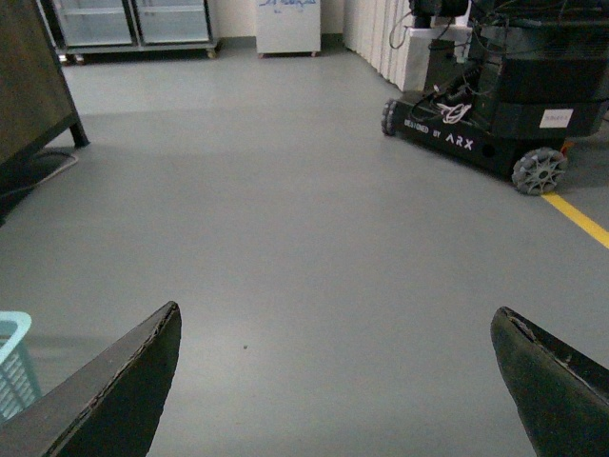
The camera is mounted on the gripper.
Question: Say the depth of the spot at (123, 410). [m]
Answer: About 0.073 meters from the camera.

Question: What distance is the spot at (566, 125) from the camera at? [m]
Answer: I'd estimate 1.073 meters.

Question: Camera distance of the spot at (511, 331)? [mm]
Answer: Somewhere near 91 millimeters.

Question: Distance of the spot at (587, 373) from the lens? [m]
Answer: The spot at (587, 373) sits about 0.073 meters away.

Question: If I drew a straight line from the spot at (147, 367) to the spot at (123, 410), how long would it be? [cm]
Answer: They're about 1.0 centimeters apart.

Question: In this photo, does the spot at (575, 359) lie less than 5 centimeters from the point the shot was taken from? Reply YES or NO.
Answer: NO

